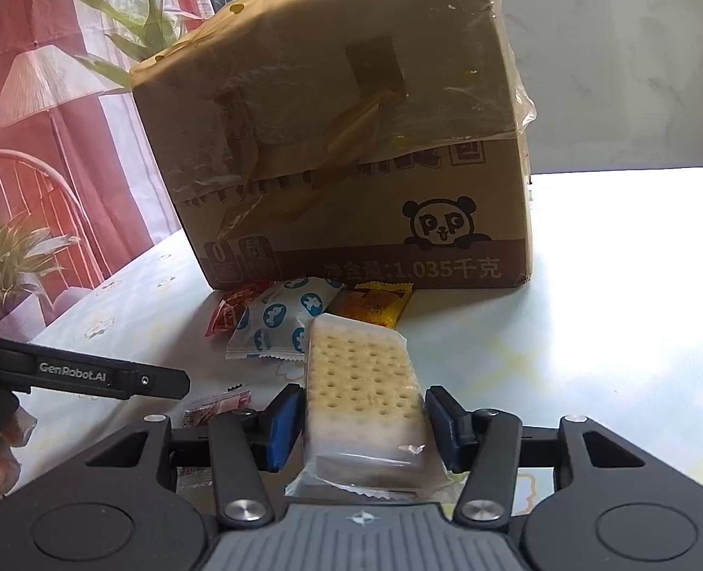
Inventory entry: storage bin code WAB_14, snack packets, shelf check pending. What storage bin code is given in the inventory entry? WAB_14
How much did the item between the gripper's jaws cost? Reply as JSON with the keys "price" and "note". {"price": null, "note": "The photo doesn't show what the item cost."}
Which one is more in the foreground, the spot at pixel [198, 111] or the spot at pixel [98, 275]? The spot at pixel [198, 111]
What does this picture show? A gripper holds a wrapped pack of crackers above a pale patterned tabletop, with a few other small packets and a large cardboard box with a panda face on it behind.
